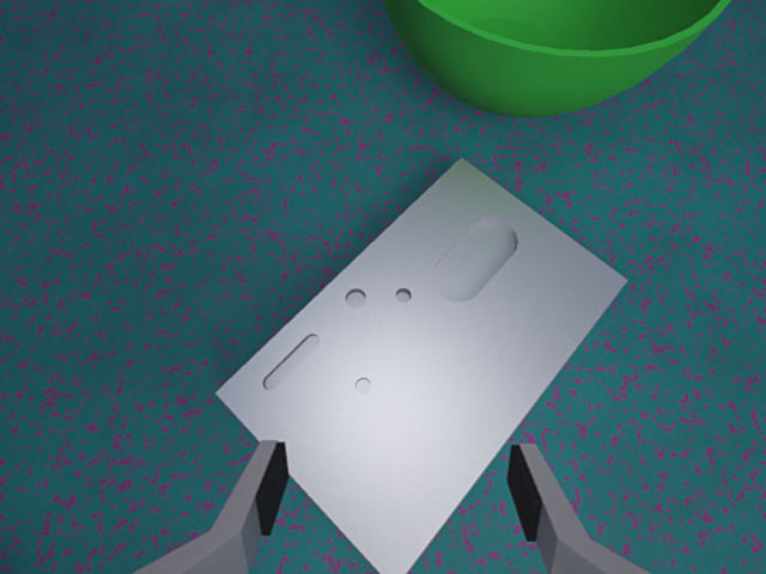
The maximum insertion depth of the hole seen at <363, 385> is 0.5cm.
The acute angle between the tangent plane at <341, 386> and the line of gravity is 90 deg.
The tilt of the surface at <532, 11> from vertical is 74 deg.
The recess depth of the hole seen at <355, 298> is 0.5cm.
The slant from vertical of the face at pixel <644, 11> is 28 deg.
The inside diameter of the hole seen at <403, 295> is 0.6cm.
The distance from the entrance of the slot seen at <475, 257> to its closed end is 0.4cm.
